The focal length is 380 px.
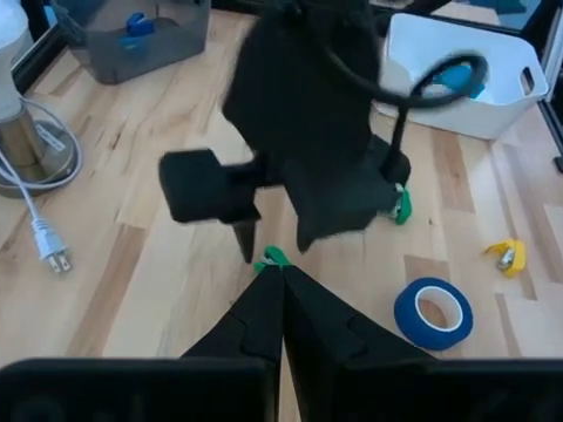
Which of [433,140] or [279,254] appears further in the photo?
[433,140]

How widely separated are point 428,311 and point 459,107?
0.281 m

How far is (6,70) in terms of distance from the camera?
29.8 cm

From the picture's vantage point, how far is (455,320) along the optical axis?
0.351 m

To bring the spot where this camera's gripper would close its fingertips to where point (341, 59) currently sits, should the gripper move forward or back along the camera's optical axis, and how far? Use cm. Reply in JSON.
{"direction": "forward", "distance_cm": 3.8}

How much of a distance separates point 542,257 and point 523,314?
8.5 cm

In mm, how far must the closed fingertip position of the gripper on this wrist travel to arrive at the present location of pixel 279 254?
275

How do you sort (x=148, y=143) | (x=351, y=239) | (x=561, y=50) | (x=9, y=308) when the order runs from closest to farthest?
(x=9, y=308)
(x=351, y=239)
(x=148, y=143)
(x=561, y=50)

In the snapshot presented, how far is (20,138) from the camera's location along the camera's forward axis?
35.4 centimetres

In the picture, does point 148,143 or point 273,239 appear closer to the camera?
point 273,239

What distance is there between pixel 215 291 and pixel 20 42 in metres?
0.265

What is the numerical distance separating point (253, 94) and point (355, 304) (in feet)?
0.862

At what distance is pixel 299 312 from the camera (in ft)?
0.267

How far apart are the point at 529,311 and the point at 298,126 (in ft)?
1.167

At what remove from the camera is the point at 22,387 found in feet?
0.109

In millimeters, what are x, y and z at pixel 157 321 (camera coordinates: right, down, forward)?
(-109, 97, 324)

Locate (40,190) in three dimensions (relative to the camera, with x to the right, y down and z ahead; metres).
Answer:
(-0.253, -0.022, 0.376)

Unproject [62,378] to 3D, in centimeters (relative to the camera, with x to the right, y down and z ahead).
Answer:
(-2.0, 1.5, 3.3)

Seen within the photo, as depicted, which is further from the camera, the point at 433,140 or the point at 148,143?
the point at 433,140

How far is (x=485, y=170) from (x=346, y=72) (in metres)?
0.430

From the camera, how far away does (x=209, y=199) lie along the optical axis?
0.239 metres

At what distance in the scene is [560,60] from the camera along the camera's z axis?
62.3cm

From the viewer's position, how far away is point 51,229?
0.333 metres

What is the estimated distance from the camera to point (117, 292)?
0.333 metres

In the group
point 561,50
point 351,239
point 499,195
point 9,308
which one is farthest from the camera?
point 561,50

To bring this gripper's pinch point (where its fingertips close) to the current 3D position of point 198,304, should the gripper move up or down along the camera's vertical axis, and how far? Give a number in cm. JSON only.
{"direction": "down", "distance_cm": 6.5}

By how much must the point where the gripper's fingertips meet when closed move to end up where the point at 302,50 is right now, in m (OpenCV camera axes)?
(0.007, -0.082, 0.037)
